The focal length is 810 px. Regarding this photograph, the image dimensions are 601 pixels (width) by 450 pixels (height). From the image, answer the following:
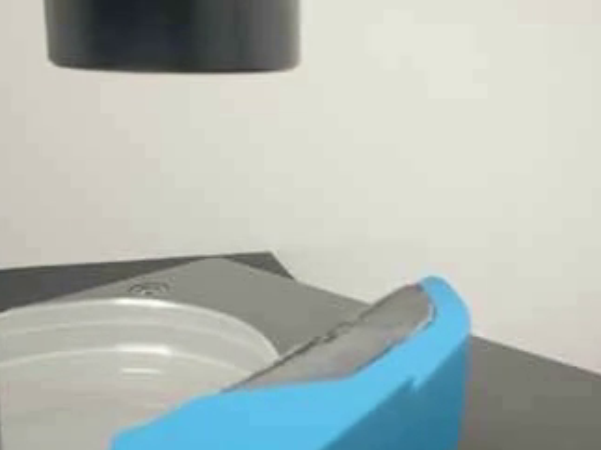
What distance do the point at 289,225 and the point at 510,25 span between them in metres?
0.251

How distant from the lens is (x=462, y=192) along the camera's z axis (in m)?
0.511

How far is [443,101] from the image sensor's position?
0.513 meters

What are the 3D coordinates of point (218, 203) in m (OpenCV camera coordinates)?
(-0.069, -0.018, 0.698)

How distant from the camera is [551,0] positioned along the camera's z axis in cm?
44.4

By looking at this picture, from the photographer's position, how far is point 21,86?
2.673 ft

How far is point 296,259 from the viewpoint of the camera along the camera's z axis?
643 mm

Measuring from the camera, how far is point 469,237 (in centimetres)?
51.3

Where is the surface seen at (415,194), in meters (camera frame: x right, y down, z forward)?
(0.078, -0.021, 0.541)

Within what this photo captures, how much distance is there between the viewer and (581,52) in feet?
1.425

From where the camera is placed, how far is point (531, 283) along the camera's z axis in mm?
483

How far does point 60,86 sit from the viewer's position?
79.6 centimetres

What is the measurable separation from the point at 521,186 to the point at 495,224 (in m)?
0.032

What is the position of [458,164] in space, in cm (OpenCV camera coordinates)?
(10.1, -3.9, 51.0)
